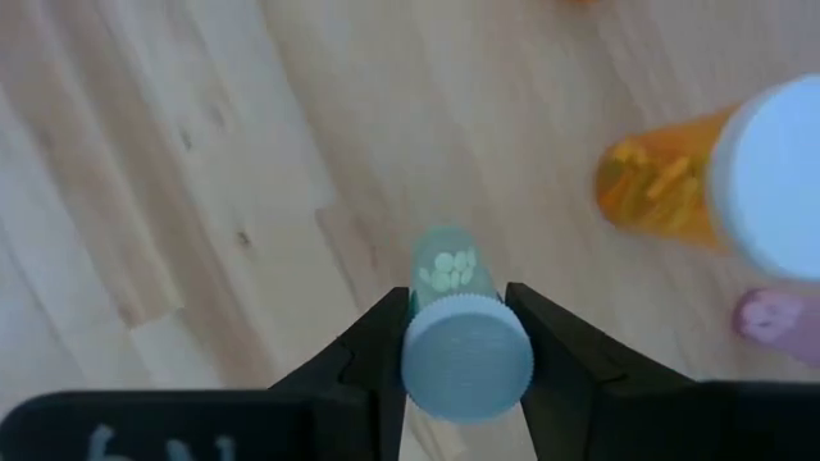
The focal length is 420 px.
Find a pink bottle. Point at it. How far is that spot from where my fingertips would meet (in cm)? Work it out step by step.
Where the fingertips would meet: at (454, 302), depth ≈ 10.9 cm
Pink bottle: at (775, 314), depth ≈ 15.5 cm
Ahead = object depth - fingertip depth = 15.5 - 10.9 = 4.6 cm
Right of the fingertips ≈ 12.7 cm
Down from the fingertips ≈ 1.3 cm
Total distance = √(ahead² + right² + down²) = √(4.6² + 12.7² + 1.3²) = 13.6 cm
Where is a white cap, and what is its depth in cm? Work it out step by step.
Location: (764, 179)
Opposite edges: (764, 94), (764, 269)
Apparent span = 269 - 94 = 175 px
Actual span ≈ 3.8 cm
Depth = focal length × actual span / apparent span = 420 × 3.8 / 175 = 9.1 cm
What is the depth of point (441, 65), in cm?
14.2
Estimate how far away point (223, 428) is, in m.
0.036
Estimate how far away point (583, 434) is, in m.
0.063
